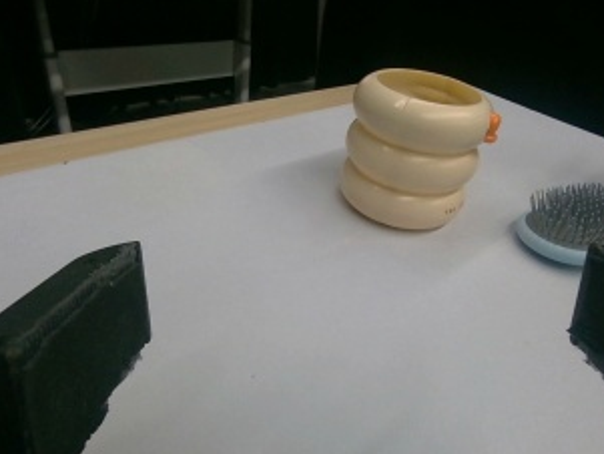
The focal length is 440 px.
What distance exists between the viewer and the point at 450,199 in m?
0.321

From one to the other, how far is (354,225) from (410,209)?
0.045 metres

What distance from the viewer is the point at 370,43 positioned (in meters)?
1.583

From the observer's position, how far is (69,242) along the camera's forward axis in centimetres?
28.0

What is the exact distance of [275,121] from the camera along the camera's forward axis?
48.3cm

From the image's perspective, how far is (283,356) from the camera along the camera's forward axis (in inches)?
8.94

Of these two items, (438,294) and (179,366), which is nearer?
(179,366)

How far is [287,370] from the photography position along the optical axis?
0.220 metres

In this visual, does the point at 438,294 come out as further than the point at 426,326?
Yes

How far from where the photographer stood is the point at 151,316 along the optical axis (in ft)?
0.783

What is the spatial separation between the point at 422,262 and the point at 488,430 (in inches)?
4.96

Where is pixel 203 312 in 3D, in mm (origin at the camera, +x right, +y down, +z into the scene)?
(-55, 48, 245)

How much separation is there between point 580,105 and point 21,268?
1353 millimetres

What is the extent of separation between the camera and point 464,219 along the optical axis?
0.363 m

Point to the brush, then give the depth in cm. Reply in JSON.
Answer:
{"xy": [588, 219], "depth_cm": 32.9}

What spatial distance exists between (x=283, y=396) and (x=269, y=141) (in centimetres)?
28.5

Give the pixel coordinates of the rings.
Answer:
(418, 147)

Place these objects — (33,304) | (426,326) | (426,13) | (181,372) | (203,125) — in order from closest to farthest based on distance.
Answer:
(33,304)
(181,372)
(426,326)
(203,125)
(426,13)

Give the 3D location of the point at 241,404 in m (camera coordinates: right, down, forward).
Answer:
(-0.028, 0.082, 0.202)
